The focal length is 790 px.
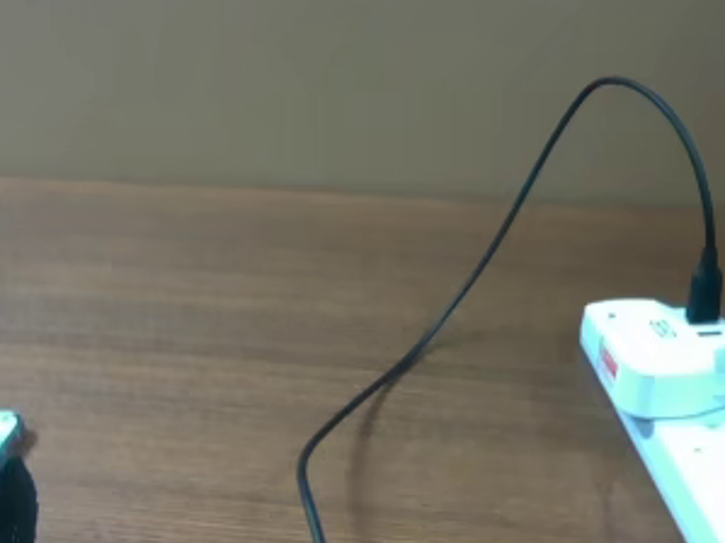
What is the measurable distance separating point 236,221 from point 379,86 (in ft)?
0.497

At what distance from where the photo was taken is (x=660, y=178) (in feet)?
2.018

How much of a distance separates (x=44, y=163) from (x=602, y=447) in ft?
1.686

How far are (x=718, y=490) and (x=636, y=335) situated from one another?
7.5cm

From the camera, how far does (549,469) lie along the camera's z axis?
36.7cm

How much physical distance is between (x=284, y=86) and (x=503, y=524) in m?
0.393

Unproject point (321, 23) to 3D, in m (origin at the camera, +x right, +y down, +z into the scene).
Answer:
(-0.030, -0.188, 0.586)

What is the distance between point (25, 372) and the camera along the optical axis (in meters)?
0.439

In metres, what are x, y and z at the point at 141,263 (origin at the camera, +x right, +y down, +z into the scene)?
(-0.148, -0.007, 0.545)

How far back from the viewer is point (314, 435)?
391mm

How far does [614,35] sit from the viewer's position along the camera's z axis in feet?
1.849

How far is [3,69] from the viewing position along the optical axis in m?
0.635

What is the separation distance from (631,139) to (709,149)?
6.2 cm

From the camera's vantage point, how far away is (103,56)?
0.620 meters

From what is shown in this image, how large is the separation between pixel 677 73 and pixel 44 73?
495mm

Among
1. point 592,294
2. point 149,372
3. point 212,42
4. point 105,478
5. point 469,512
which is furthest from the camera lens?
point 212,42

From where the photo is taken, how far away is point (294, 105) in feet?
2.038

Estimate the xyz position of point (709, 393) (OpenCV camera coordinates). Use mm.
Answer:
(156, 55, 348)

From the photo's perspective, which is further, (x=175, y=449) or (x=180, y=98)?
(x=180, y=98)

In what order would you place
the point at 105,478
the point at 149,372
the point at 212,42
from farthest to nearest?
the point at 212,42 > the point at 149,372 > the point at 105,478

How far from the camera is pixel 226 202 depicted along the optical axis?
633 millimetres
